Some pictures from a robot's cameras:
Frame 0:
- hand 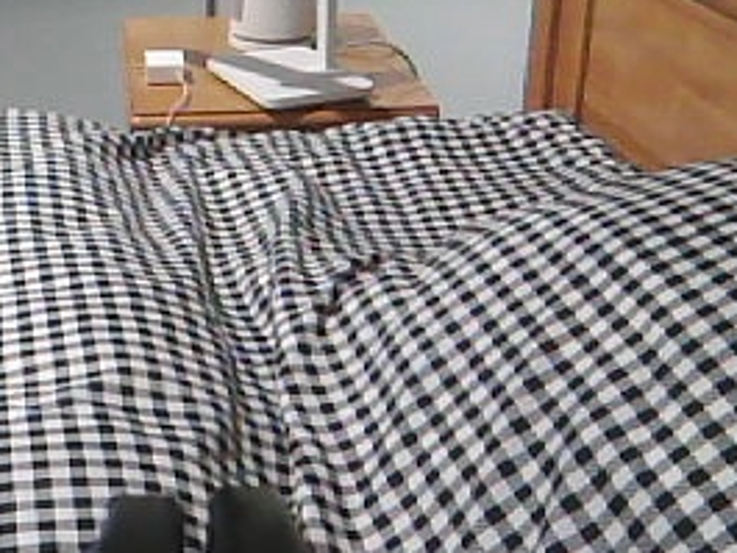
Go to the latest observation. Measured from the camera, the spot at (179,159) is 142.2 cm away.
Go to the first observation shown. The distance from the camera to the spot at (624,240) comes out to 93.5 cm.
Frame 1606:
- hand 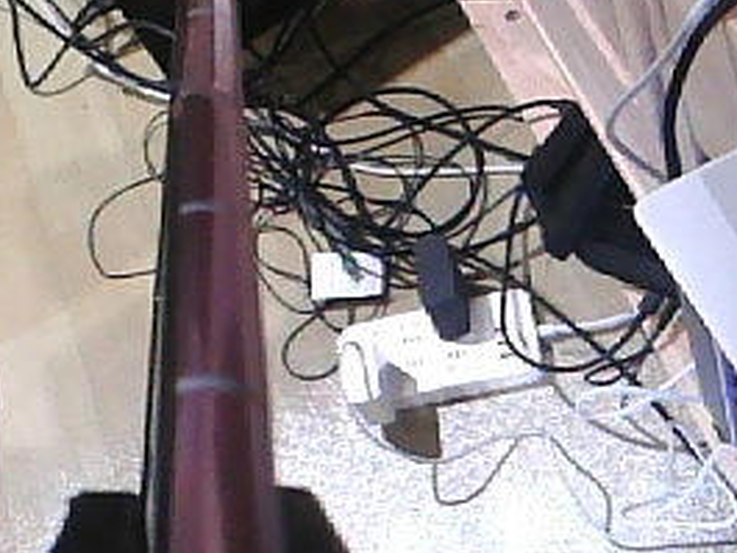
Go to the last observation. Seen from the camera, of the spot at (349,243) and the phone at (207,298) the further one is the spot at (349,243).
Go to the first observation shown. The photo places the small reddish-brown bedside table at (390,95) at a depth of 179.2 cm.
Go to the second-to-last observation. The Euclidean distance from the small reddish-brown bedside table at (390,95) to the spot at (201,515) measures 170.2 cm.
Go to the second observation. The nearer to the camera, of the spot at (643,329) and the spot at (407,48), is the spot at (643,329).
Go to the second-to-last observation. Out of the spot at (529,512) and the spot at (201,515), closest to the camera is the spot at (201,515).
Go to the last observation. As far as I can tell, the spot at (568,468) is 125.1 cm from the camera.
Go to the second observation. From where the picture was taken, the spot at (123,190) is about 155.1 cm away.
